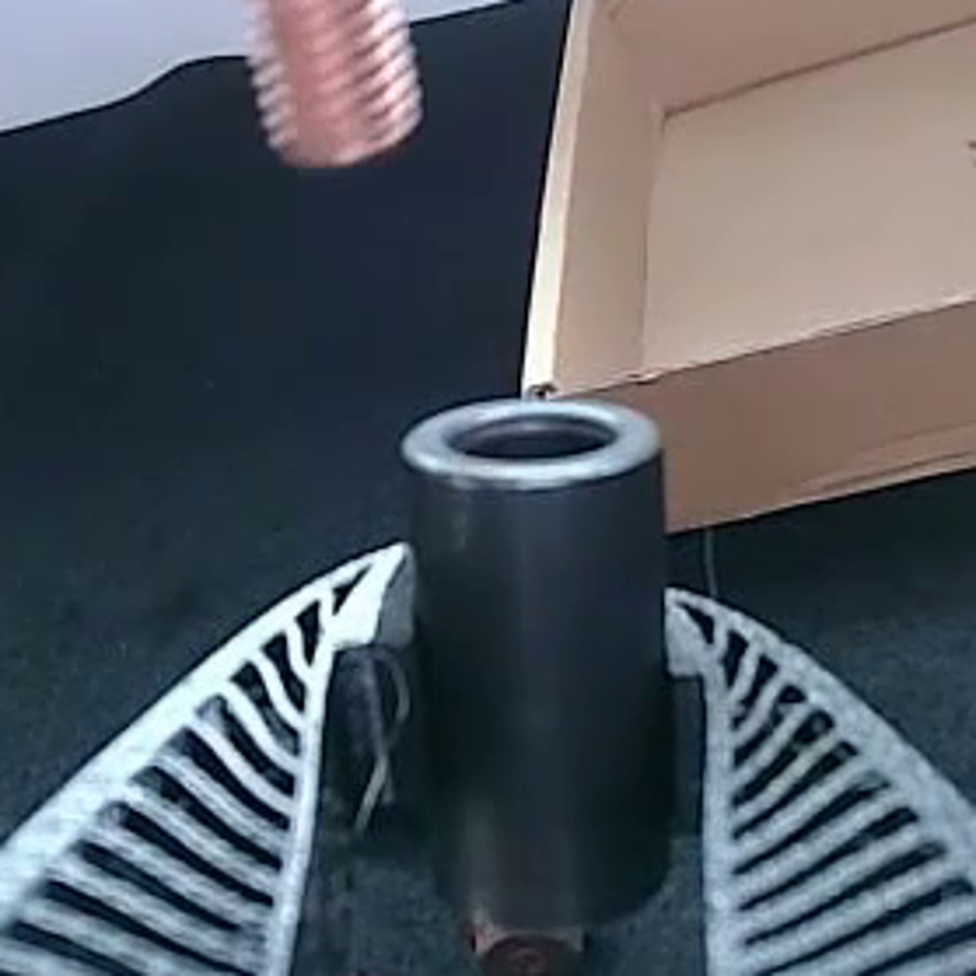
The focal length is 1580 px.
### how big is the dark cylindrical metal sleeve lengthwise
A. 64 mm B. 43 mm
B

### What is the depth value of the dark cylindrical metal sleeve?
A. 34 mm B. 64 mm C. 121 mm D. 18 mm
C

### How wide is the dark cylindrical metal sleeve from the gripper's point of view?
20 mm

